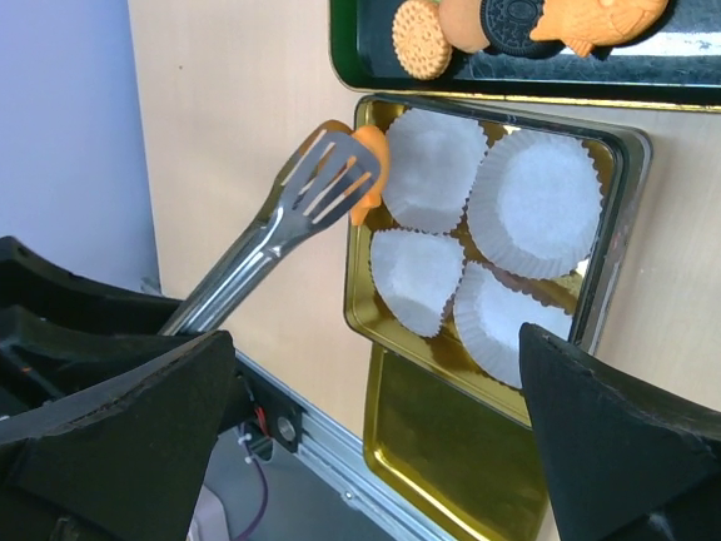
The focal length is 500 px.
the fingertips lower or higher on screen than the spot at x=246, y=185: Lower
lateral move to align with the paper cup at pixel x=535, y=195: 93mm right
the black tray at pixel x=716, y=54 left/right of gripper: Right
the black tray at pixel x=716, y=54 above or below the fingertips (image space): Above
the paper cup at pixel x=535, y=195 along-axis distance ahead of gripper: 147mm
